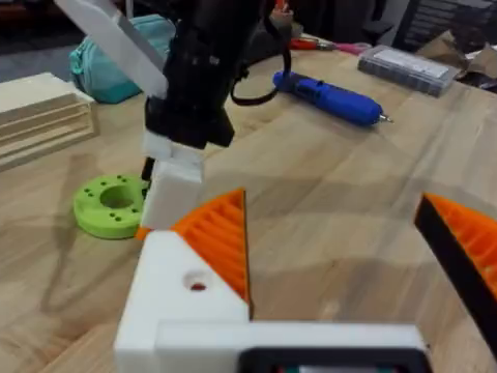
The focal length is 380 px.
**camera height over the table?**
It's 11.1 inches up.

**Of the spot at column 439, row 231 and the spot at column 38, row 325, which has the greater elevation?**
It's the spot at column 439, row 231.

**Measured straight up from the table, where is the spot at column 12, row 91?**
Its height is 2.0 inches.

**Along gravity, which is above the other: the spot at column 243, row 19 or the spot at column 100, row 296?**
The spot at column 243, row 19 is higher.

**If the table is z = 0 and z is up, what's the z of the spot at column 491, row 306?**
It's 7.5 inches up.

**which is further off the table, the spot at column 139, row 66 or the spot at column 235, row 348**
It's the spot at column 235, row 348.

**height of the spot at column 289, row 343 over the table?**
It's 8.3 inches up.

